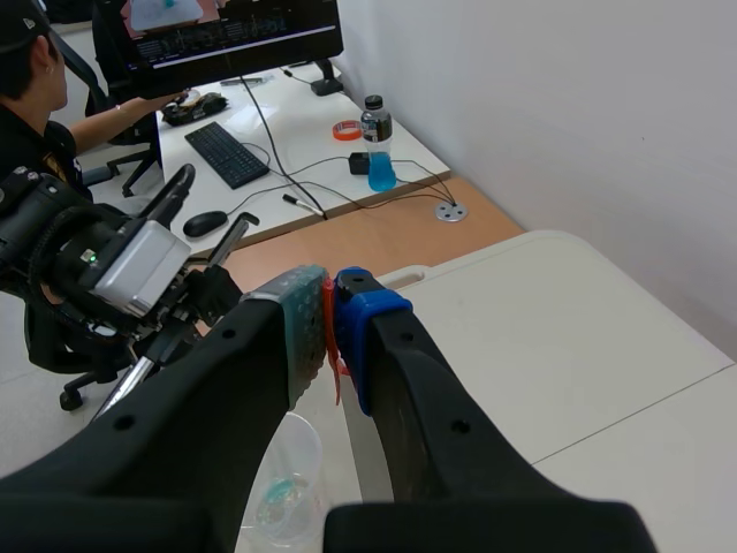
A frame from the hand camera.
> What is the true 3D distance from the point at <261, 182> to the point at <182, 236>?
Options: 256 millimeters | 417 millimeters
256 millimeters
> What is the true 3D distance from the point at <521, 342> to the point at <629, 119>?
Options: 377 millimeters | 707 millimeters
377 millimeters
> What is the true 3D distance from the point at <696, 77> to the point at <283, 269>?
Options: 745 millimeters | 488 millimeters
745 millimeters
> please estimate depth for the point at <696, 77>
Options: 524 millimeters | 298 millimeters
524 millimeters
